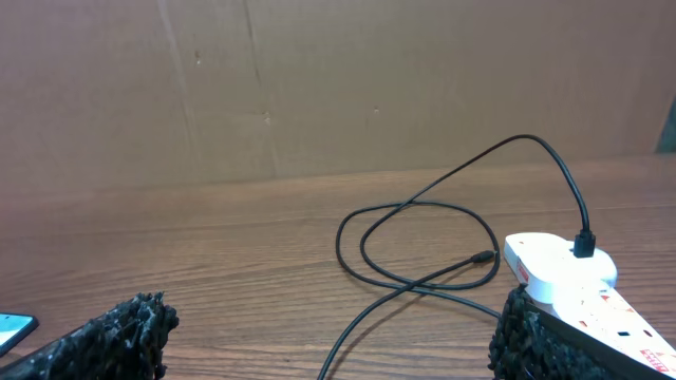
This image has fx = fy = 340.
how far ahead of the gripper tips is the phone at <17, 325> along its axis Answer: 18.7 centimetres more.
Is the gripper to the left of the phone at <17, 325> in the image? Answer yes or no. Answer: no
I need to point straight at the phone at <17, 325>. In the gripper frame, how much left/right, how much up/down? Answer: Move 32.9 centimetres left and 20.4 centimetres down.
